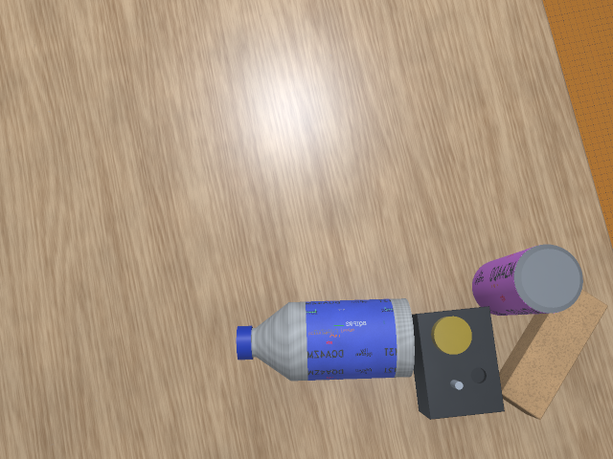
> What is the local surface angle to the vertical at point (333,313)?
47°
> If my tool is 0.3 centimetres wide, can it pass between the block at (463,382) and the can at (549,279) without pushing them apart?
Yes
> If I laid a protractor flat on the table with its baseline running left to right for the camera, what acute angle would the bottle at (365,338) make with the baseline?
2°
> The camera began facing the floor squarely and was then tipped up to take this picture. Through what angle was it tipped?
8°
